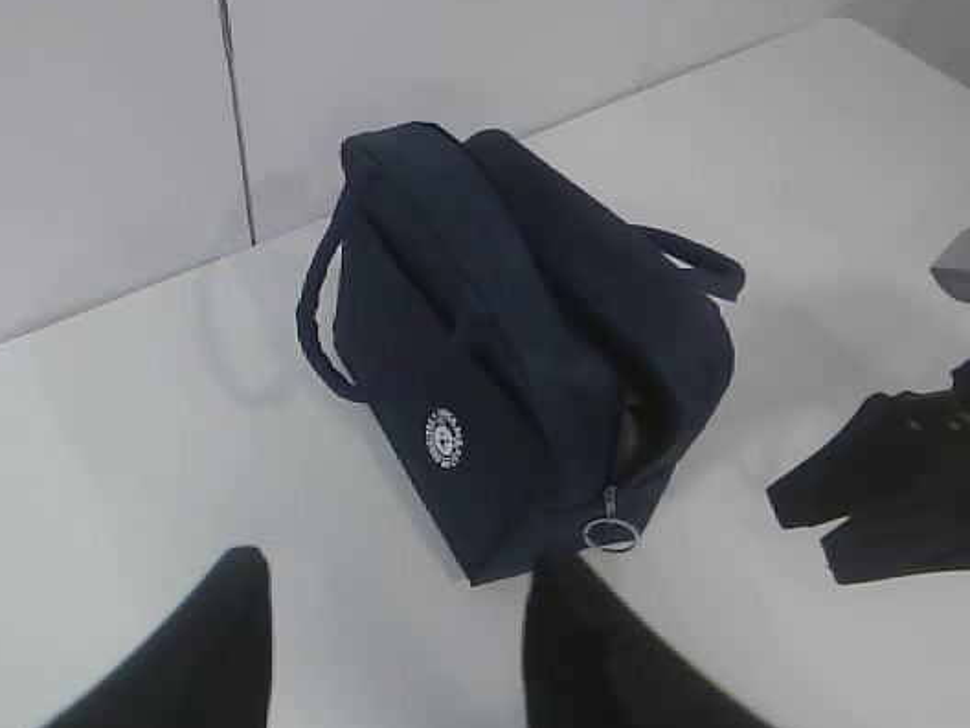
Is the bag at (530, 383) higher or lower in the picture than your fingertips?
higher
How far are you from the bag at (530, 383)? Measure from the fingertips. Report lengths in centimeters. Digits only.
29.9
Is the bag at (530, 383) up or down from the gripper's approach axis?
down
